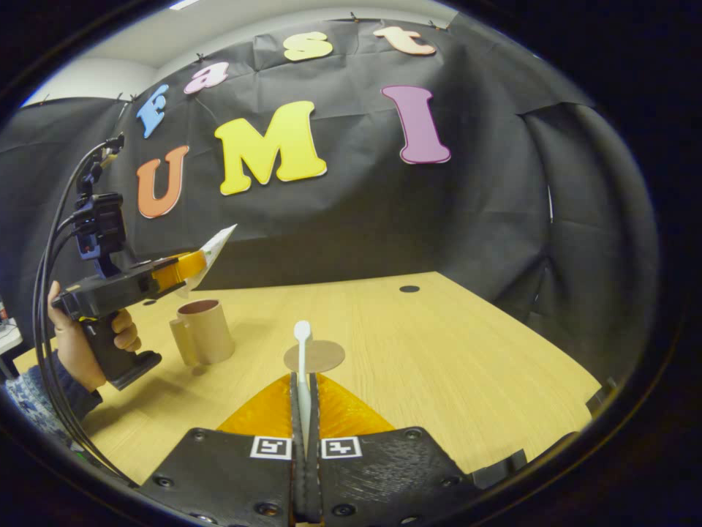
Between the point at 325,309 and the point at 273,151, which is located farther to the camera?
the point at 273,151

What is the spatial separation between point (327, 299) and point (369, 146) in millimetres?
483

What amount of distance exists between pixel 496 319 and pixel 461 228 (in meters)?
0.37

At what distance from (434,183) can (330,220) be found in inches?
12.88

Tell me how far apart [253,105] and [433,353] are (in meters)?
0.94

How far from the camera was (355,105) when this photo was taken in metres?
0.57

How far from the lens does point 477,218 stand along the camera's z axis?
0.62 meters

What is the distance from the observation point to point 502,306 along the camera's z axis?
66.4 centimetres

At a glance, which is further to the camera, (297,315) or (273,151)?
(273,151)

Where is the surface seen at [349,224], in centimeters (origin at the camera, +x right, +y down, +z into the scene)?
(-0.1, -12.5, 65.5)

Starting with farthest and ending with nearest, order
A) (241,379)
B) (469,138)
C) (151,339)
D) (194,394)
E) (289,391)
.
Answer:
(469,138)
(151,339)
(241,379)
(194,394)
(289,391)

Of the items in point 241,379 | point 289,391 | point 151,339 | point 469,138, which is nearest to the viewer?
point 289,391

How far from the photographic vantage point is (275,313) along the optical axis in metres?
0.48

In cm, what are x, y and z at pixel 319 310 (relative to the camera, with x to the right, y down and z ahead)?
(-6.4, 11.3, 48.4)

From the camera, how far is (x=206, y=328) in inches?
10.44

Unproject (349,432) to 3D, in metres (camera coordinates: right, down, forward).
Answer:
(0.004, 0.078, 0.073)

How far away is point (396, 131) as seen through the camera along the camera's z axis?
1.829ft

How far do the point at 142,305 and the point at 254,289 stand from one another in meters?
0.42

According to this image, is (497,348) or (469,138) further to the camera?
(469,138)

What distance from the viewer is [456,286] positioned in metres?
0.56

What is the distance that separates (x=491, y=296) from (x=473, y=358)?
0.50 meters

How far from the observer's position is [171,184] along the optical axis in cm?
66.4

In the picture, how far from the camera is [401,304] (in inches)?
19.24
